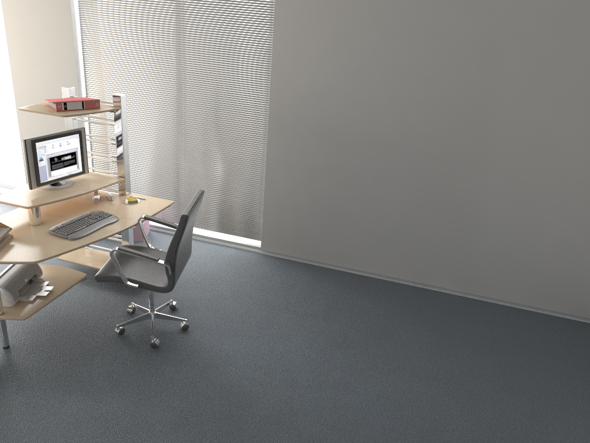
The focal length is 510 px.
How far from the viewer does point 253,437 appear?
2.99 meters

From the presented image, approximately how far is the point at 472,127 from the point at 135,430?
3.29m

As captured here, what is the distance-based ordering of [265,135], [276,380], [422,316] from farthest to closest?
[265,135] > [422,316] > [276,380]

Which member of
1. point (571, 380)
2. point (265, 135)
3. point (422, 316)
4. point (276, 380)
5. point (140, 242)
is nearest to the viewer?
point (276, 380)

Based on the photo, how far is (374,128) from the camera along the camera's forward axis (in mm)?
4365

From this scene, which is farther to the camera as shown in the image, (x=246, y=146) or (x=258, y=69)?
(x=246, y=146)

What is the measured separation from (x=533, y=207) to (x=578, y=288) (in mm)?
827

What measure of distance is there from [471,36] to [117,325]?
3.42 m

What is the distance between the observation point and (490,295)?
15.1ft

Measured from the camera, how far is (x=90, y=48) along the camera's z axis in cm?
495

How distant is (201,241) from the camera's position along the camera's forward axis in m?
5.27

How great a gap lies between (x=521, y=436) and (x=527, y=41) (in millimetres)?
2759

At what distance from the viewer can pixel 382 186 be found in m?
4.53

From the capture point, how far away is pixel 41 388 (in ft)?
10.5

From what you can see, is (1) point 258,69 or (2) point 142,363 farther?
(1) point 258,69

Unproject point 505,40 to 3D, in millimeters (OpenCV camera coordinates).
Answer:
(1583, -1358, 3841)

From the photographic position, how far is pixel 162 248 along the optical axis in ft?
16.6

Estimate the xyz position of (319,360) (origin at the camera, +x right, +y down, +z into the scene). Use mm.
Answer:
(176, 999, 3667)

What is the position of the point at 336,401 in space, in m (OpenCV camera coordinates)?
(0.27, 1.16, 3.31)

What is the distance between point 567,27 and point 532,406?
2678 millimetres

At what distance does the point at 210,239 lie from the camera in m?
5.26

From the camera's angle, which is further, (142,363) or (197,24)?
(197,24)

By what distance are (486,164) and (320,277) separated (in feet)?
5.78
